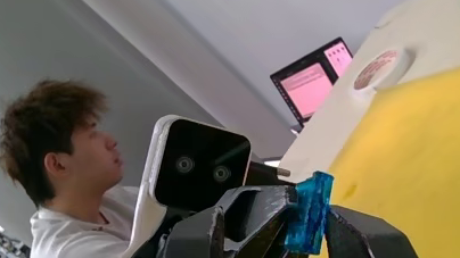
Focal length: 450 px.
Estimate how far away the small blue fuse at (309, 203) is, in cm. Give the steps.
Real size ~ 2.0 cm
Endpoints: (302, 254), (314, 172)
Size in the image = sqrt((314 - 302)**2 + (254 - 172)**2) = 83 px
Distance = focal length * real size / size in the image = 450 * 2.0 / 83 = 10.8 cm
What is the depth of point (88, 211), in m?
0.91
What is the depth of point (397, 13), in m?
0.84
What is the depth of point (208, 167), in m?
0.22
